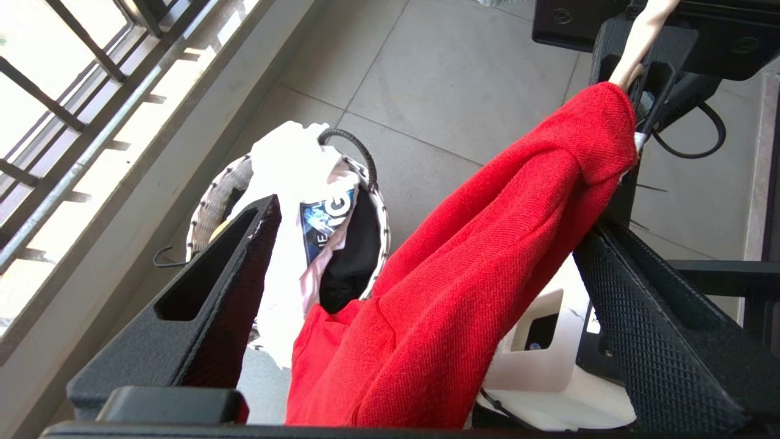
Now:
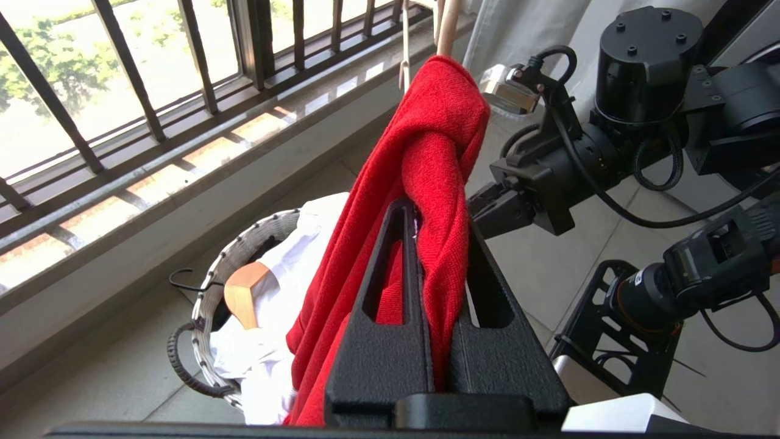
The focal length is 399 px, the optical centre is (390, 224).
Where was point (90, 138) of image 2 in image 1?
[5, 153]
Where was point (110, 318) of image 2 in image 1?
[124, 308]
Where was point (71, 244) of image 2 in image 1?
[48, 260]
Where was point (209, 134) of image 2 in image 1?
[129, 104]
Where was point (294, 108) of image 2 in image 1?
[205, 44]
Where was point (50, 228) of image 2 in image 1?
[19, 253]
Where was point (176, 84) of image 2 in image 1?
[66, 61]
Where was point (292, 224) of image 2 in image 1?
[248, 170]
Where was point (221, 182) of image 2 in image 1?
[165, 149]
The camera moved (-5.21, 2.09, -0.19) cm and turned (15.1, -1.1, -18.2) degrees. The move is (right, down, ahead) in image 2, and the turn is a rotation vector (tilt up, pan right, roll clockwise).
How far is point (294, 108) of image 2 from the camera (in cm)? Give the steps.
Same point in image 1: (205, 44)
Lens distortion: small
Without the rotation = (205, 44) rotated by (-15.1, 1.1, 18.2) degrees = (274, 117)
Parallax in x = 274 - 294 = -20 px
Pixels from centre = 274 - 390 = -116 px
Depth = (focal length · move right - pixels from centre · move ahead) / parallax = (399 · (-5.21) - (-116) · (-0.19)) / (-20) = (-2078.79 - 22.04) / (-20) = -2100.83 / (-20) = 105.0 cm
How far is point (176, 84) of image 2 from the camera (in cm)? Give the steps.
Same point in image 1: (66, 61)
Lens distortion: small
Without the rotation = (66, 61) rotated by (-15.1, 1.1, 18.2) degrees = (152, 94)
Parallax in x = 152 - 176 = -24 px
Pixels from centre = 152 - 390 = -238 px
Depth = (focal length · move right - pixels from centre · move ahead) / parallax = (399 · (-5.21) - (-238) · (-0.19)) / (-24) = (-2078.79 - 45.22) / (-24) = -2124.01 / (-24) = 88.5 cm
